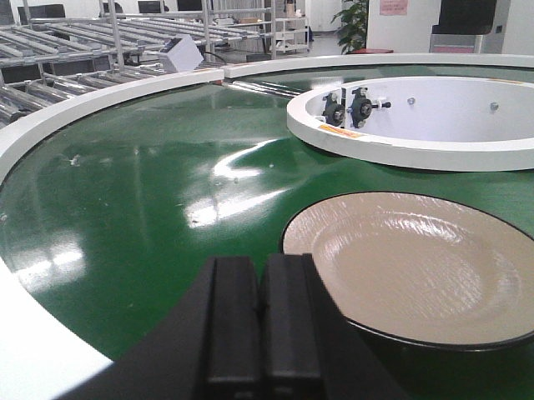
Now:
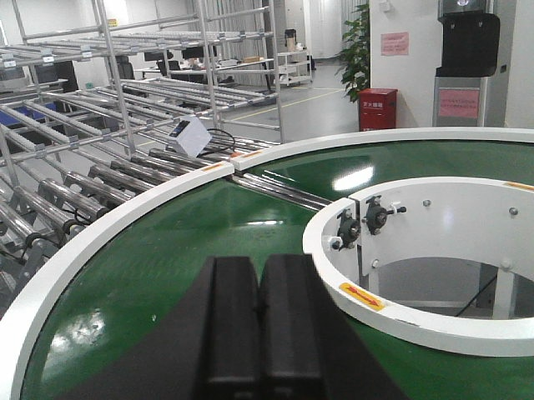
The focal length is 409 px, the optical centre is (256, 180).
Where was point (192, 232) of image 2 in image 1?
[177, 110]
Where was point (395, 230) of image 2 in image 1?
[378, 128]
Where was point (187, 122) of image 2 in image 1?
[179, 39]
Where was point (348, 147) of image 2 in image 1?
[340, 68]
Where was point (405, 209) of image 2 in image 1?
[389, 104]
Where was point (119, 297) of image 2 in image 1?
[101, 143]
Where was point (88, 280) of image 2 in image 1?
[70, 134]
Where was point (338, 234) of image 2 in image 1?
[322, 115]
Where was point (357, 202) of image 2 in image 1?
[343, 89]
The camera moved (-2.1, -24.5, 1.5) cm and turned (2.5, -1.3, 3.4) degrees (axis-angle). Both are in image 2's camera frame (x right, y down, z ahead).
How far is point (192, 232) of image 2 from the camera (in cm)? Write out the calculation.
Same point in image 1: (177, 110)
Lens distortion: small
With the camera's turn undone = (177, 110) rotated by (-2.5, 1.3, -3.4) degrees = (184, 133)
Shift in y = 133 - 232 = -99 px
Pixels from centre = 133 - 180 = -47 px
Depth = (focal length · move down - pixels from centre · move ahead) / shift = (409 · (-24.5) - (-47) · 1.5) / (-99) = (-10020.5 - (-70.5)) / (-99) = -9950 / (-99) = 100.5 cm
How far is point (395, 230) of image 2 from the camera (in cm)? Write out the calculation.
Same point in image 1: (378, 128)
Lens distortion: small
With the camera's turn undone = (378, 128) rotated by (-2.5, 1.3, -3.4) degrees = (385, 138)
Shift in y = 138 - 230 = -92 px
Pixels from centre = 138 - 180 = -42 px
Depth = (focal length · move down - pixels from centre · move ahead) / shift = (409 · (-24.5) - (-42) · 1.5) / (-92) = (-10020.5 - (-63)) / (-92) = -9957.5 / (-92) = 108.2 cm
